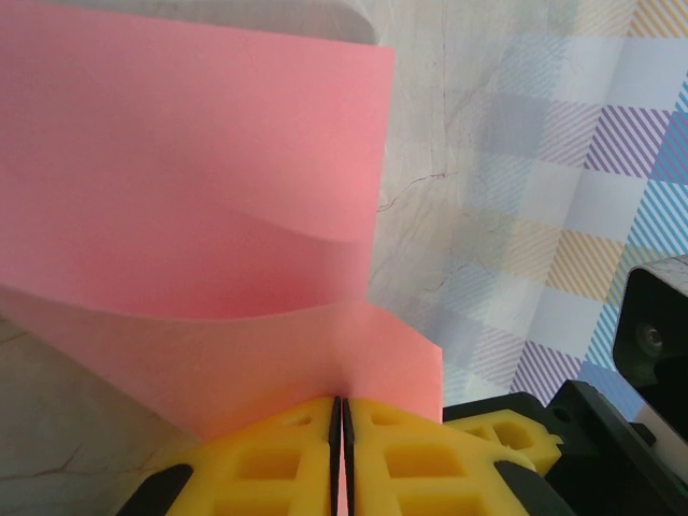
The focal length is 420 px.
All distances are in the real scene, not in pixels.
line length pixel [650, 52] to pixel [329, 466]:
26.6 in.
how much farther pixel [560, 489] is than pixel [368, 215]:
1.1 in.
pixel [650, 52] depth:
20.8 in.
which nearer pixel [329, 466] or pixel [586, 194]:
Pixel [329, 466].
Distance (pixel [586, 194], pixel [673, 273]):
21.0 in.
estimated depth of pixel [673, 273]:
4.4 in.
